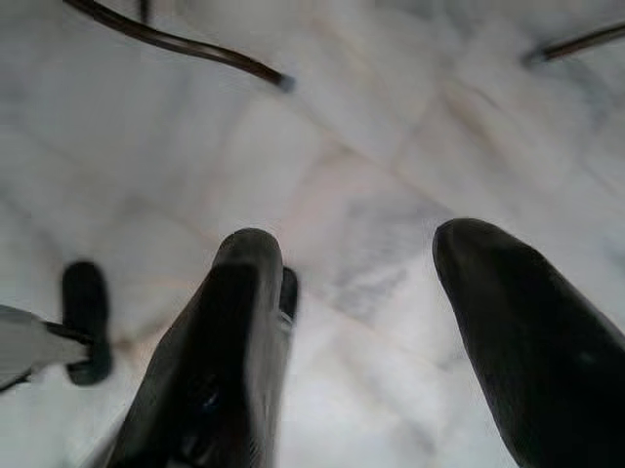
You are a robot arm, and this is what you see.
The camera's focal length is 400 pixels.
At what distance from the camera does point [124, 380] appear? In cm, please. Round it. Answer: 64 cm.
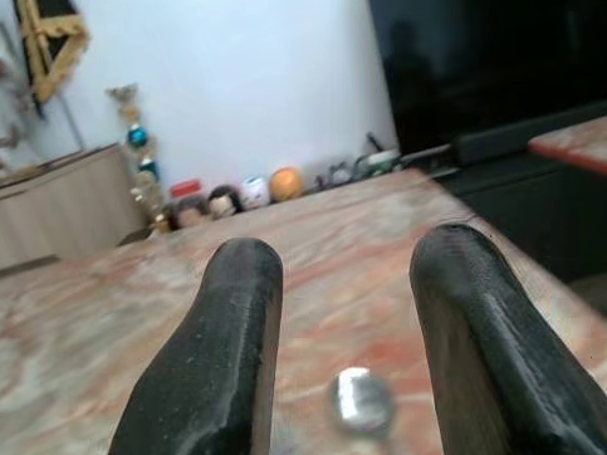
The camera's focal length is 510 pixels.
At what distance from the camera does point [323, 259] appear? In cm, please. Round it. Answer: 67 cm.
